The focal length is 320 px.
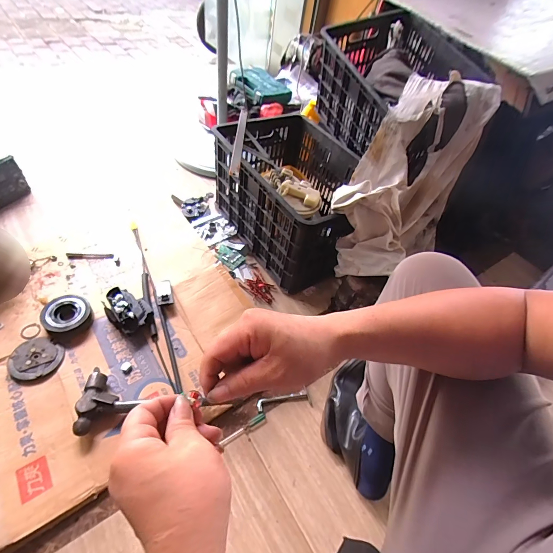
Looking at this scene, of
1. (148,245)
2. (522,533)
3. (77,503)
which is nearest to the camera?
(522,533)

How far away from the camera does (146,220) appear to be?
3.406 ft

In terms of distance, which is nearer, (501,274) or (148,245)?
(148,245)

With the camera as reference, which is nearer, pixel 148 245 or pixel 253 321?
pixel 253 321

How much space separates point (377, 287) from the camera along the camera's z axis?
2.659ft

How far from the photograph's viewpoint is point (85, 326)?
79.4 centimetres

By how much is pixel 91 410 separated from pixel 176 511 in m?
0.554

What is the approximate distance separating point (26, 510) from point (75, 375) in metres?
0.247

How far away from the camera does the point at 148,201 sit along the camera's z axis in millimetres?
1107

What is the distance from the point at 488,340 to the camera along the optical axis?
1.022 feet

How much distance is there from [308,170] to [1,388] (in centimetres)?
108.6

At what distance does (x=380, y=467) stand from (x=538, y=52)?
1254mm

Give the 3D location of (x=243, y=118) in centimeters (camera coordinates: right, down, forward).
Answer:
(-10.3, -48.7, 98.4)

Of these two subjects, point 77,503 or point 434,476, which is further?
point 77,503

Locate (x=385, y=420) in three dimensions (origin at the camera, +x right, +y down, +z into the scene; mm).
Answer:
(182, 241, 535)

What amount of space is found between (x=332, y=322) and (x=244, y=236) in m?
0.811

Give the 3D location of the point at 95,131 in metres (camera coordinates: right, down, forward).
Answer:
(-0.853, -0.684, 1.506)

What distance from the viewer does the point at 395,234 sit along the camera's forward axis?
0.830 m

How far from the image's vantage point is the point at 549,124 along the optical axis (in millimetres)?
1241

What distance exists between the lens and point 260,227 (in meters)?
0.927

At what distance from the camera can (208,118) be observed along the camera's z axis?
1.391 metres

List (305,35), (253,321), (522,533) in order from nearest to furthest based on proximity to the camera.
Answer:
(253,321)
(522,533)
(305,35)

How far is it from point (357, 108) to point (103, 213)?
0.881 metres
